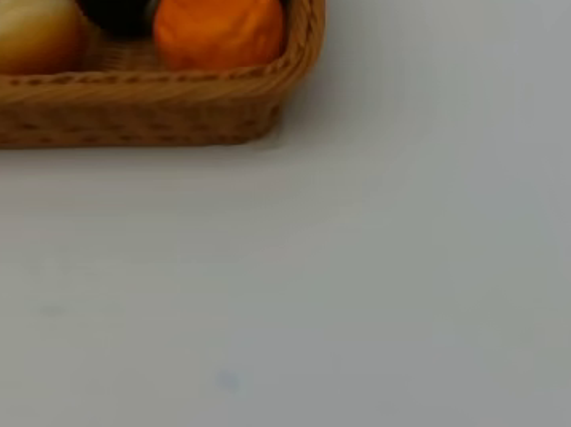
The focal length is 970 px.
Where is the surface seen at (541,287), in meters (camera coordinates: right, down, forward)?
(0.122, 0.035, 0.458)

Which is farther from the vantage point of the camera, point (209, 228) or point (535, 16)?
point (535, 16)

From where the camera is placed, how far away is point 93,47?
59.8 centimetres

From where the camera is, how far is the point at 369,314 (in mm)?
455

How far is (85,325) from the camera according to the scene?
0.464 m

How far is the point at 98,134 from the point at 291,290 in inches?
5.59

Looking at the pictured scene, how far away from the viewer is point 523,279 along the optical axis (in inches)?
18.18

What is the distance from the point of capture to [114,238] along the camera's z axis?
0.499m

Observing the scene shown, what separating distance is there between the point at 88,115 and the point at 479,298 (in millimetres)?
217

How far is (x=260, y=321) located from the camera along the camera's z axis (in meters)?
0.458

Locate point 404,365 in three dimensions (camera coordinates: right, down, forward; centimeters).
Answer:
(5.3, 6.9, 43.4)

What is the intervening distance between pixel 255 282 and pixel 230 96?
0.092 metres

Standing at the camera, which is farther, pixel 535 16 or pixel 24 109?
pixel 535 16

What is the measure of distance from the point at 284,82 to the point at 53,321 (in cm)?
16.0

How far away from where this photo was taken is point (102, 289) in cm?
47.8

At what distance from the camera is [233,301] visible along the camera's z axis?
467 millimetres

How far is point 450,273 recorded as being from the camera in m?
0.469

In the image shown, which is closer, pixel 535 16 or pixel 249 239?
pixel 249 239

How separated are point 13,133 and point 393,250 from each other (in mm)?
210

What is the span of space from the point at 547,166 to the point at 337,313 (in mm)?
148

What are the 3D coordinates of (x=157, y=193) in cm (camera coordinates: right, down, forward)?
(-6.8, -1.1, 51.9)
